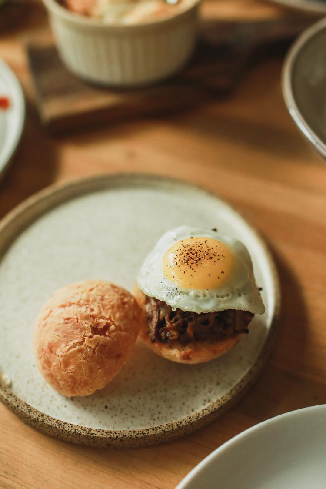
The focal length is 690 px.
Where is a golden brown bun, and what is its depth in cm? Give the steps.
Position in the image: (85, 336)
Edges: (54, 387), (117, 286)
Apparent span = √((117 − 54)² + (387 − 286)²) = 119 px
Physical span ≈ 6.8 cm
Depth = focal length × physical span ÷ apparent span = 690 × 6.8 ÷ 119 = 39.4 cm
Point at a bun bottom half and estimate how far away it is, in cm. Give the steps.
Position in the image: (178, 348)
Edges: (140, 323), (220, 356)
Apparent span = √((220 − 140)² + (356 − 323)²) = 87 px
Physical span ≈ 5.1 cm
Depth = focal length × physical span ÷ apparent span = 690 × 5.1 ÷ 87 = 40.4 cm
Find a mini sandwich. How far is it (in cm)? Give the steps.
Position in the image: (196, 295)
Edges: (180, 362), (212, 229)
Apparent span = √((212 − 180)² + (362 − 229)²) = 137 px
Physical span ≈ 8.0 cm
Depth = focal length × physical span ÷ apparent span = 690 × 8.0 ÷ 137 = 40.3 cm
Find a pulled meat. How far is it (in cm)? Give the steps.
Position in the image: (193, 323)
Edges: (147, 320), (247, 324)
Apparent span = √((247 − 147)² + (324 − 320)²) = 100 px
Physical span ≈ 5.9 cm
Depth = focal length × physical span ÷ apparent span = 690 × 5.9 ÷ 100 = 40.7 cm
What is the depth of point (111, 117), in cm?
60.8
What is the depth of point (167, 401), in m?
0.402
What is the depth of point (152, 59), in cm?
58.1
